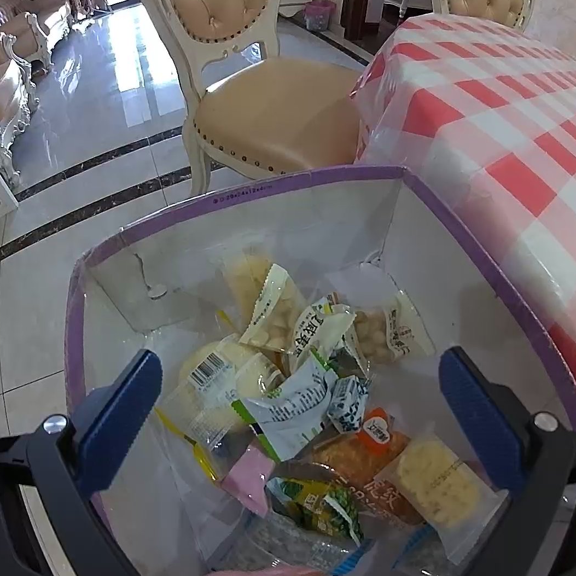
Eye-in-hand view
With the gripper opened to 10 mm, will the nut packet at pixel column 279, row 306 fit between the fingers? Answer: No.
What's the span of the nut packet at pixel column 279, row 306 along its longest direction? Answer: It's about 54 mm long.
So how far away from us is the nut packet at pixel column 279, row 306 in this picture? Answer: About 244 mm.
